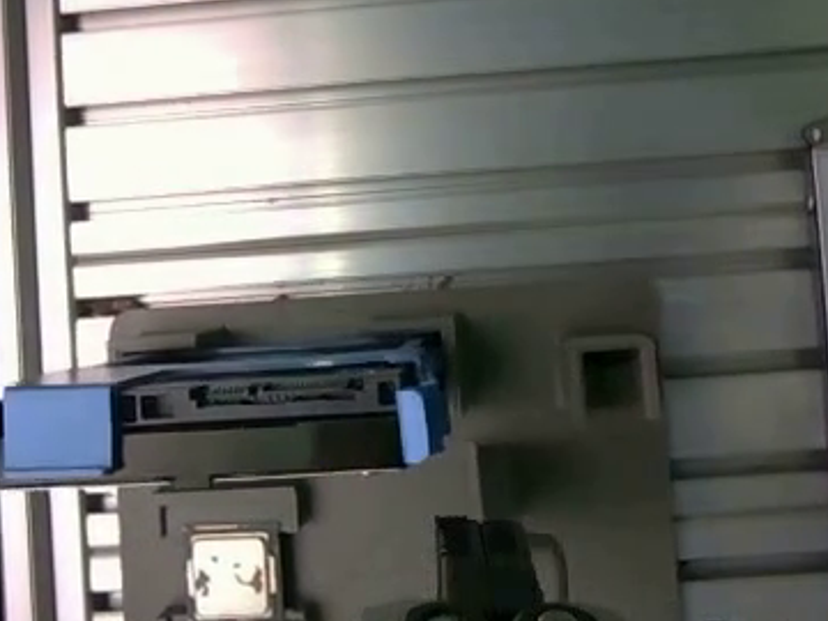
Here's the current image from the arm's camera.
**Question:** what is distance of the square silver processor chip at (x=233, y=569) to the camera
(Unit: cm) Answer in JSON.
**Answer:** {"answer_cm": 34.4}

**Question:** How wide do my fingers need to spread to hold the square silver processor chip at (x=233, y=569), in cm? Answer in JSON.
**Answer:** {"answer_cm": 3.3}

